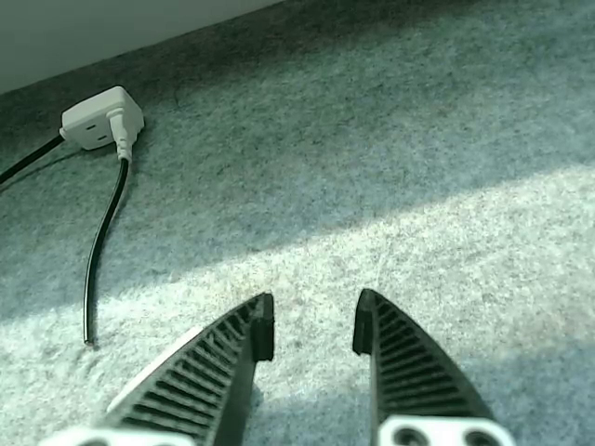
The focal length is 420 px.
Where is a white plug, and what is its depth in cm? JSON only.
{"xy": [106, 118], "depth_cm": 28.1}
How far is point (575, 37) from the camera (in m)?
0.25
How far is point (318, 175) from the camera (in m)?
0.23
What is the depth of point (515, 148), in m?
0.21
